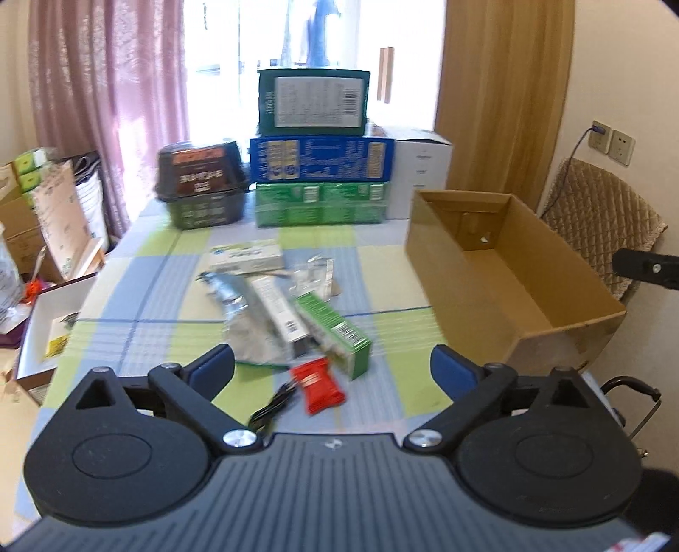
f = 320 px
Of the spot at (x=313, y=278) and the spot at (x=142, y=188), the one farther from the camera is the spot at (x=142, y=188).
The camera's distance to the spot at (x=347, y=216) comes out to 63.8 centimeters.
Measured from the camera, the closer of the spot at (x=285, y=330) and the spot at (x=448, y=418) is the spot at (x=448, y=418).
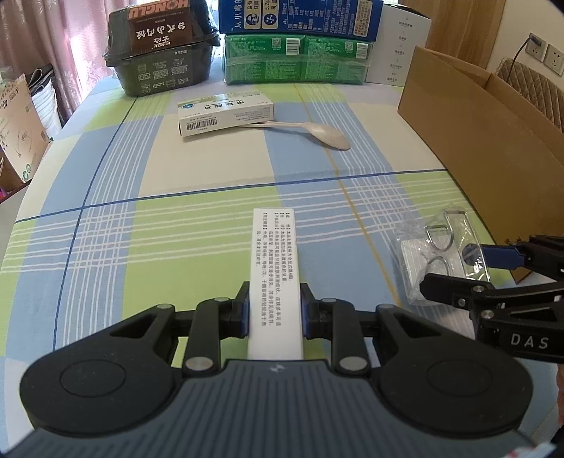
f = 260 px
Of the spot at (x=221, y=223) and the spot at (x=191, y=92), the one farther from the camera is the spot at (x=191, y=92).
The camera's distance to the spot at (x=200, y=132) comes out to 29.9 centimeters.
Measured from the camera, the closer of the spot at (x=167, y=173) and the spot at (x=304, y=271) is the spot at (x=304, y=271).
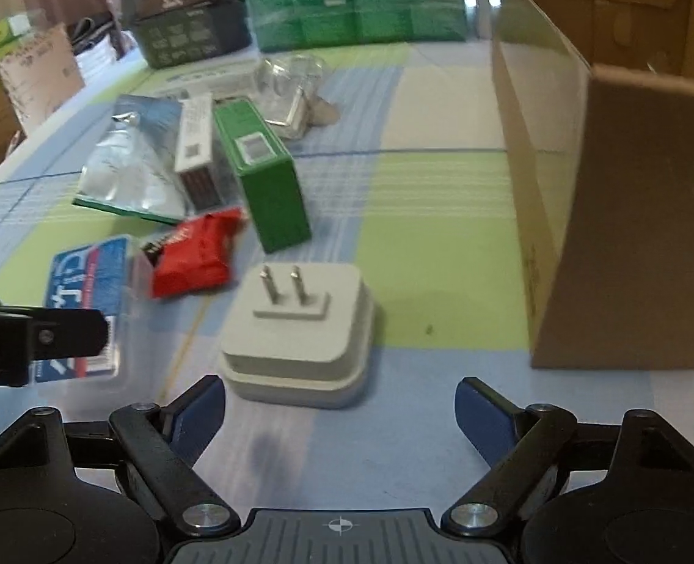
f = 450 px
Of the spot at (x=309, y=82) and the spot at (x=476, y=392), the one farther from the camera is the spot at (x=309, y=82).
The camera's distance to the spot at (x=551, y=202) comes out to 15.3 centimeters.
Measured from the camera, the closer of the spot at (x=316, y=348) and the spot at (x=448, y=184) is the spot at (x=316, y=348).
